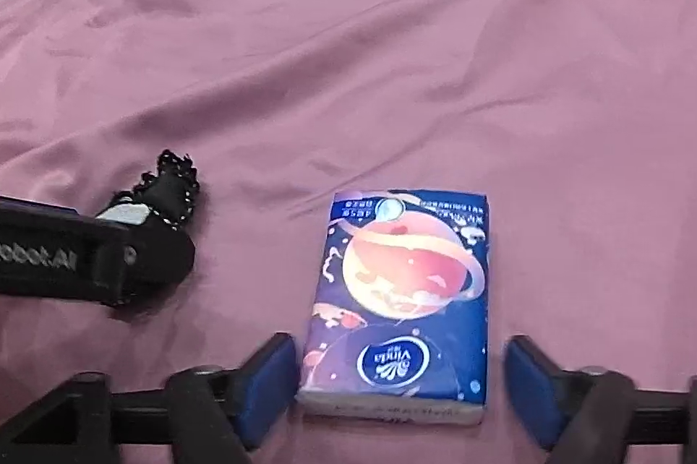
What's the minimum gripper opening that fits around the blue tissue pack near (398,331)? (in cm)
~4.5 centimetres.
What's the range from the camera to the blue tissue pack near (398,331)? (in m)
~0.133 metres.
